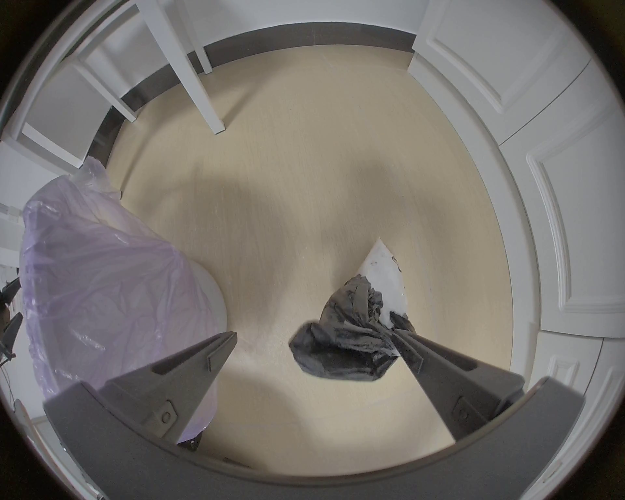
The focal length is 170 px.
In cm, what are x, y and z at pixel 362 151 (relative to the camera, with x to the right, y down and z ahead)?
(9.4, -18.6, 28.3)

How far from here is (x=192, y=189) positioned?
274mm

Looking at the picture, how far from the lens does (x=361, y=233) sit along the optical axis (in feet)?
0.86

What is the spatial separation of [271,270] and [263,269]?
1.3 cm

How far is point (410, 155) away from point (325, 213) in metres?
0.22

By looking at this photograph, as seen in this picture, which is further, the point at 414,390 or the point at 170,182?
the point at 170,182

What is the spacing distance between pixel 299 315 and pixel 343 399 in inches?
6.63

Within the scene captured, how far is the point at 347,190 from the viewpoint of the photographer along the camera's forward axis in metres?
0.27

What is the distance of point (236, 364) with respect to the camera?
0.23 meters

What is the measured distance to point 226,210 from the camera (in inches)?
10.51

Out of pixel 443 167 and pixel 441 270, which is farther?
pixel 443 167

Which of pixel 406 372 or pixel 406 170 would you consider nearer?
pixel 406 372

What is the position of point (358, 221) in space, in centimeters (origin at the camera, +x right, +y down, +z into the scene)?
(7.5, -4.6, 26.3)

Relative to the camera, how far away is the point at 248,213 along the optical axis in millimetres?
266

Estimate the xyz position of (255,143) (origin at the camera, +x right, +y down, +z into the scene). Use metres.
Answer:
(-0.111, -0.209, 0.286)

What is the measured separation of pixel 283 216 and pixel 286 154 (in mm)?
121

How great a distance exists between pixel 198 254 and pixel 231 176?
15.1 centimetres

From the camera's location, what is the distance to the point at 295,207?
267mm

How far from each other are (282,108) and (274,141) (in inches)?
3.96

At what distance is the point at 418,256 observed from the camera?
0.26 m

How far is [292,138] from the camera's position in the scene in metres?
0.29
